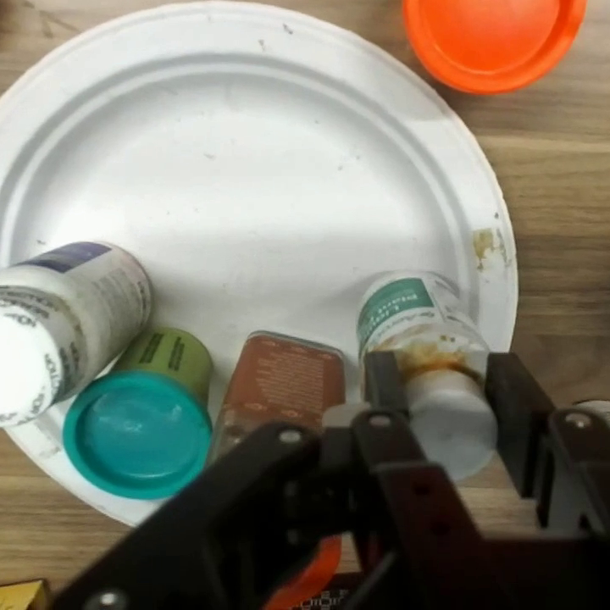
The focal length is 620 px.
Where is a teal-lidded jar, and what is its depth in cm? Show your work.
Location: (138, 424)
Edge pixels: (91, 481), (211, 361)
Span in the image = sqrt((211 - 91)^2 + (481 - 361)^2) = 170 px
Physical span: about 6.1 cm
Distance = focal length * physical span / span in the image = 620 * 6.1 / 170 = 22.2 cm
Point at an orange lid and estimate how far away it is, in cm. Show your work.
Location: (488, 43)
Edge pixels: (413, 47), (568, 47)
Span in the image = 568 - 413 = 155 px
Physical span: about 4.4 cm
Distance = focal length * physical span / span in the image = 620 * 4.4 / 155 = 17.6 cm
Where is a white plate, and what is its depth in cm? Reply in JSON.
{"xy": [221, 138], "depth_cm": 23.5}
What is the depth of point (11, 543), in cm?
29.8
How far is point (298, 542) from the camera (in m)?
0.119
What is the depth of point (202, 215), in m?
0.245
